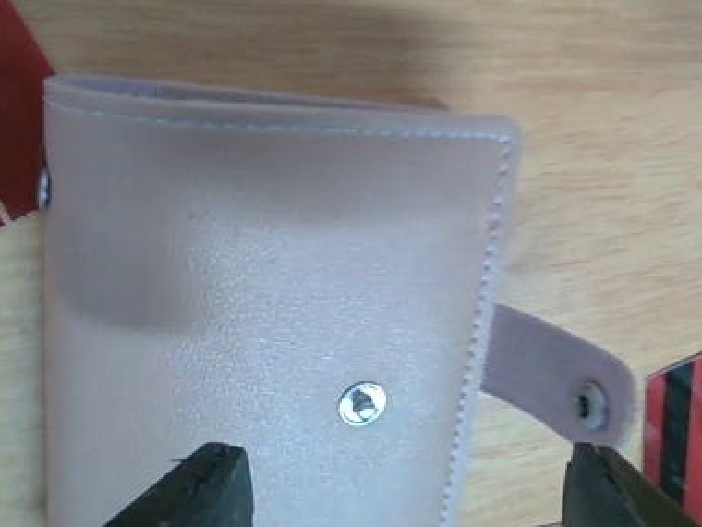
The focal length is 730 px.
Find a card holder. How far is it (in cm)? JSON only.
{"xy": [274, 265], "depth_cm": 11.2}
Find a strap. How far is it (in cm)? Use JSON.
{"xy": [545, 370], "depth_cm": 15.0}
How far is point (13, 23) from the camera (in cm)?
10.6
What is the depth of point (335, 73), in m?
0.130
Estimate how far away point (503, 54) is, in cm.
14.4
